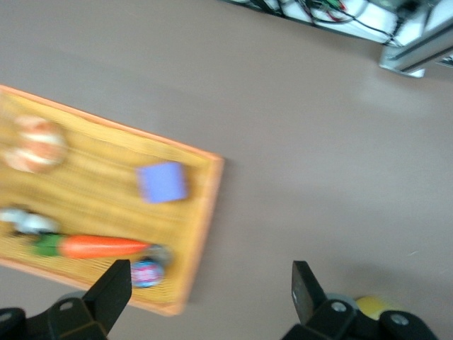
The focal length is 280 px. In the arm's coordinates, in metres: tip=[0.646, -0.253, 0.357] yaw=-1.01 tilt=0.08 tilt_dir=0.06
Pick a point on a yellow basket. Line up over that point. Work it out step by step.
Yellow basket: pixel (172, 248)
Spot straight below the gripper: (216, 202)
Error right in the image ≈ -0.086 m
Error up in the image ≈ -0.084 m
Image right, in the arm's axes = (cos(yaw), sin(yaw)) = (cos(-1.01), sin(-1.01)) = (0.532, -0.847)
Image up, in the arm's axes = (-sin(yaw), cos(yaw)) = (0.847, 0.532)
Move = error right * image right + error up * image up = -0.086 * (0.532, -0.847) + (-0.084) * (0.847, 0.532) = (-0.117, 0.028) m
New position = tip + move = (0.646, -0.253) + (-0.117, 0.028) = (0.529, -0.225) m
Length of the move = sqrt((-0.117)^2 + 0.028^2) = 0.120 m
Lined up before moving (within 0.02 m)? 0.120 >= 0.02, so no
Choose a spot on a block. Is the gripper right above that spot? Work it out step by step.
Block: pixel (161, 182)
Spot straight below the gripper: (216, 202)
Error right in the image ≈ -0.088 m
Error up in the image ≈ 0.044 m
Image right, in the arm's axes = (cos(yaw), sin(yaw)) = (cos(-1.01), sin(-1.01)) = (0.532, -0.847)
Image up, in the arm's axes = (-sin(yaw), cos(yaw)) = (0.847, 0.532)
Move = error right * image right + error up * image up = -0.088 * (0.532, -0.847) + 0.044 * (0.847, 0.532) = (-0.010, 0.098) m
New position = tip + move = (0.646, -0.253) + (-0.010, 0.098) = (0.636, -0.155) m
Length of the move = sqrt((-0.010)^2 + 0.098^2) = 0.099 m
Lined up (within 0.02 m)? 0.099 >= 0.02, so no
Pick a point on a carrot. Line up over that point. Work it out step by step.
Carrot: pixel (99, 246)
Spot straight below the gripper: (216, 202)
Error right in the image ≈ -0.213 m
Error up in the image ≈ -0.070 m
Image right, in the arm's axes = (cos(yaw), sin(yaw)) = (cos(-1.01), sin(-1.01)) = (0.532, -0.847)
Image up, in the arm's axes = (-sin(yaw), cos(yaw)) = (0.847, 0.532)
Move = error right * image right + error up * image up = -0.213 * (0.532, -0.847) + (-0.070) * (0.847, 0.532) = (-0.173, 0.143) m
New position = tip + move = (0.646, -0.253) + (-0.173, 0.143) = (0.473, -0.110) m
Length of the move = sqrt((-0.173)^2 + 0.143^2) = 0.224 m
Lined up before moving (within 0.02 m)? 0.224 >= 0.02, so no
